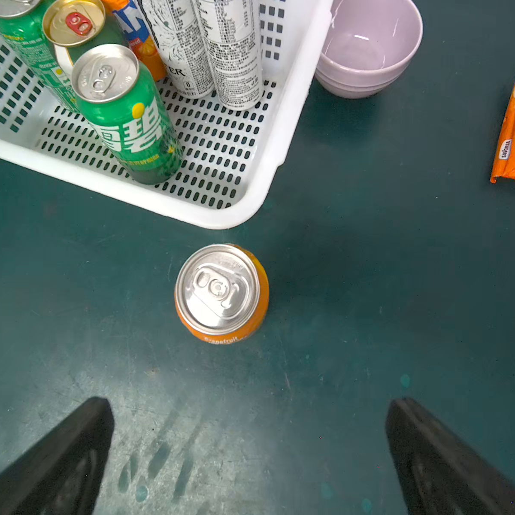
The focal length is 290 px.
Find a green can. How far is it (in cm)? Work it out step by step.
Location: (119, 101)
Opposite edges: (99, 136), (157, 93)
Span in the image = √((157 - 99)² + (136 - 93)²) = 72 px
Physical span ≈ 6.1 cm
Depth = focal length × physical span / span in the image = 290 × 6.1 / 72 = 24.6 cm
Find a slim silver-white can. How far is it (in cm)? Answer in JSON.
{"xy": [228, 18], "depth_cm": 24.2}
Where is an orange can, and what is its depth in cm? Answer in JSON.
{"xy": [222, 285], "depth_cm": 18.8}
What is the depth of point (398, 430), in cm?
8.9
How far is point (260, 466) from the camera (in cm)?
26.3
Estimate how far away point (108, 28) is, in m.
0.248
